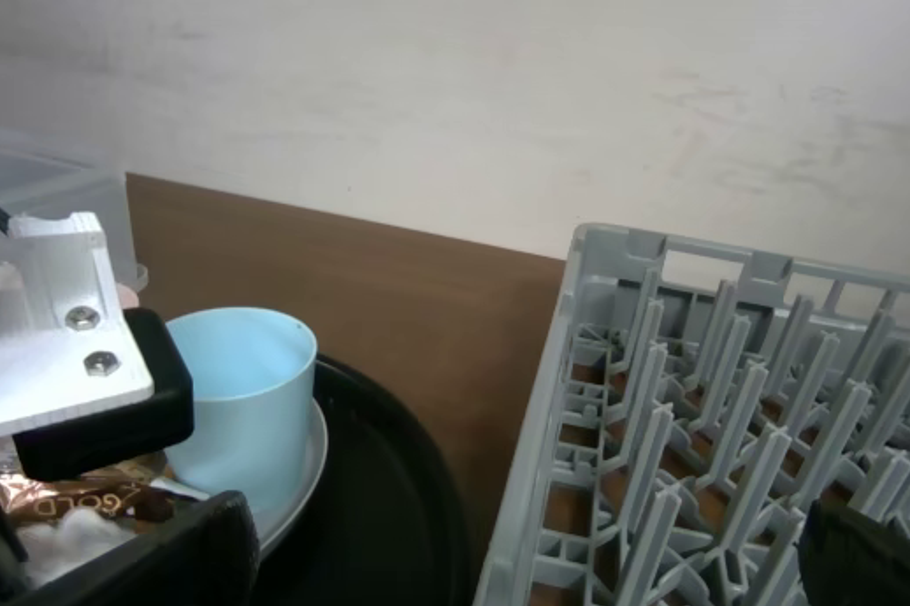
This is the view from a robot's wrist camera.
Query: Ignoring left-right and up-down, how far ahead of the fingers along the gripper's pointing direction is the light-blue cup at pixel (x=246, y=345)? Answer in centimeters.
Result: About 18.8 centimeters.
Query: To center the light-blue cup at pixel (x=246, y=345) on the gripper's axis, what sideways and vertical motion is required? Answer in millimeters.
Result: Go 145 millimeters to the left and 65 millimeters down.
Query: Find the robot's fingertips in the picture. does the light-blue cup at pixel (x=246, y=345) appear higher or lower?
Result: The light-blue cup at pixel (x=246, y=345) is higher in the picture.
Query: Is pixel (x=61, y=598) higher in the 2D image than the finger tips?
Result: No.
